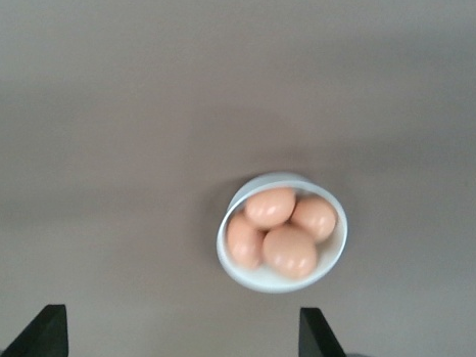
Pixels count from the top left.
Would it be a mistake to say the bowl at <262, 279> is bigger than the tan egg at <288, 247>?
No.
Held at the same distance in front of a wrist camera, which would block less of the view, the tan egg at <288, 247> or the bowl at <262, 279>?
The tan egg.
